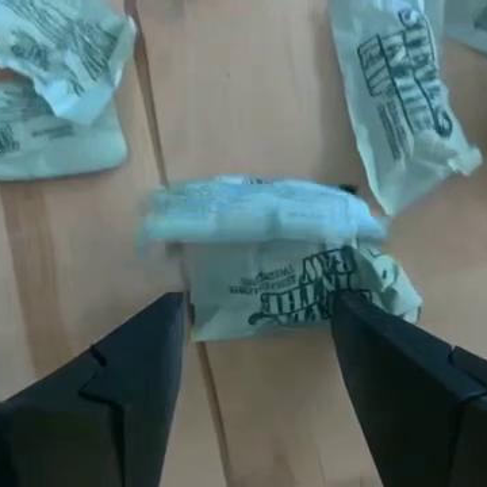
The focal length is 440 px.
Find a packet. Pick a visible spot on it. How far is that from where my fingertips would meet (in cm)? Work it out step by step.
Where the fingertips would meet: pixel (268, 316), depth ≈ 10.9 cm
Packet: pixel (414, 149), depth ≈ 10.2 cm
Forward = object depth - fingertip depth = 10.2 - 10.9 = -0.7 cm
Right of the fingertips ≈ 3.3 cm
Down from the fingertips ≈ -4.0 cm
Distance = sqrt(forward^2 + right^2 + down^2) = sqrt((-0.7)^2 + 3.3^2 + (-4.0)^2) = 5.2 cm
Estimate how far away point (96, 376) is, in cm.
6.5
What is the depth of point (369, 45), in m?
0.106
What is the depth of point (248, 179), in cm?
10.4
